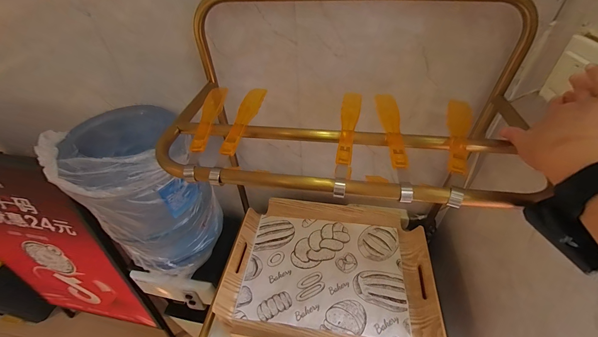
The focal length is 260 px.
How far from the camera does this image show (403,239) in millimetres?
648

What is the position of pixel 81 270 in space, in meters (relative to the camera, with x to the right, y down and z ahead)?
(-0.800, 0.377, 0.969)

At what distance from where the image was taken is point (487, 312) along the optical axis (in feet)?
1.646

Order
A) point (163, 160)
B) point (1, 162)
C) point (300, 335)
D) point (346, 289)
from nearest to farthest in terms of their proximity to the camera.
point (163, 160) < point (300, 335) < point (346, 289) < point (1, 162)

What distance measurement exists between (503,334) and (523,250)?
0.157 m

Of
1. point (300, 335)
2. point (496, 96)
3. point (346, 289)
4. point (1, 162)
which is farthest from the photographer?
point (1, 162)

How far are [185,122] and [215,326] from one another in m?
0.458

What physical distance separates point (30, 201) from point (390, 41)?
1023mm

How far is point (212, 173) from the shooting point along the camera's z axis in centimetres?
33.1

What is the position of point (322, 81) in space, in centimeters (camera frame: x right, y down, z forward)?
(4.6, -17.4, 52.8)

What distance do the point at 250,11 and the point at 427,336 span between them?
0.671m

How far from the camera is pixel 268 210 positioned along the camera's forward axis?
27.80 inches

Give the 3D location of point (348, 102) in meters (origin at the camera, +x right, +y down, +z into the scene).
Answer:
(0.077, -0.103, 0.412)

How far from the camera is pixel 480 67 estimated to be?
17.81 inches

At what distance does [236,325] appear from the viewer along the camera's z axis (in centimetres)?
51.7

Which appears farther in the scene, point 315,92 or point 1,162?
point 1,162

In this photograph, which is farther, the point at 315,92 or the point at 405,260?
the point at 405,260

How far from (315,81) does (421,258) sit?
451 mm

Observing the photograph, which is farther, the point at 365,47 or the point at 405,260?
the point at 405,260

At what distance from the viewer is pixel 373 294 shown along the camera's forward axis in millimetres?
560

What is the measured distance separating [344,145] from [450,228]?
0.500m

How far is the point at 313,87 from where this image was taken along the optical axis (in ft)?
1.768

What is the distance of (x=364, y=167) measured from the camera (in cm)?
64.5
